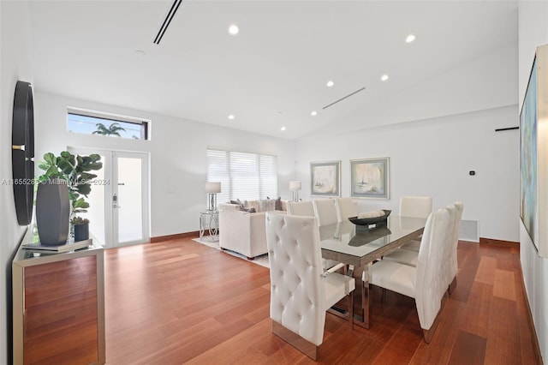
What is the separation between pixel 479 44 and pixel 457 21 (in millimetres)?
1136

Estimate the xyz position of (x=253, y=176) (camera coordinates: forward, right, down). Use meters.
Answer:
(7.46, -0.62, -0.17)

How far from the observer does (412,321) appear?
229 centimetres

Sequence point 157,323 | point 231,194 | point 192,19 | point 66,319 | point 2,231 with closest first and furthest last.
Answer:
point 2,231, point 66,319, point 157,323, point 192,19, point 231,194

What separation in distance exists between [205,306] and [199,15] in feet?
11.2

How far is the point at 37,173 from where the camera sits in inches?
149

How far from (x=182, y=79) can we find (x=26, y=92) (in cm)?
285

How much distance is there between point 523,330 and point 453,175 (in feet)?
13.0

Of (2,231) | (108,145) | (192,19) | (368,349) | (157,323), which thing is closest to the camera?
(2,231)

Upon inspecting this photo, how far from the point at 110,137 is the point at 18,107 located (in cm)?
371

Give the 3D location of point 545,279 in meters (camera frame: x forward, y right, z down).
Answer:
(1.60, 1.79, 0.64)

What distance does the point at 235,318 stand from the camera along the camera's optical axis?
2344 millimetres

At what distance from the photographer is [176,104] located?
5.07m

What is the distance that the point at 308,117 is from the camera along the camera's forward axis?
6727mm

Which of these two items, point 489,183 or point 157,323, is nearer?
point 157,323

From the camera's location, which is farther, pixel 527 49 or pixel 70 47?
pixel 70 47

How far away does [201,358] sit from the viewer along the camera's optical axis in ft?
5.93

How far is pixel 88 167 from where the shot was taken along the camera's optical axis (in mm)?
1838

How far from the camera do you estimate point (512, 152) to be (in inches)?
184

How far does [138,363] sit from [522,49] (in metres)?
4.87

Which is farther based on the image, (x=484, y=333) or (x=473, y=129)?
(x=473, y=129)

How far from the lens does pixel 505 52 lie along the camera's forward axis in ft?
14.9

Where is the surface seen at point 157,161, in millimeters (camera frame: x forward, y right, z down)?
(5383, -2587, -468)
